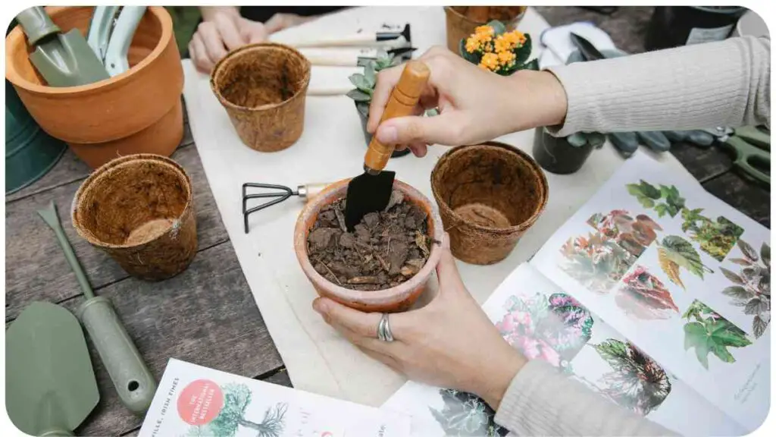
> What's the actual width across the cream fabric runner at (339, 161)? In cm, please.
37.3 centimeters, roughly.
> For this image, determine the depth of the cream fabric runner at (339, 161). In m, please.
Depth: 0.641 meters.
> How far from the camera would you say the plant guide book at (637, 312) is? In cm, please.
54.3 centimeters, roughly.
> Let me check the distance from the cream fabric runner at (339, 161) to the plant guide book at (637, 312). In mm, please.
Around 304 millimeters, point to point.
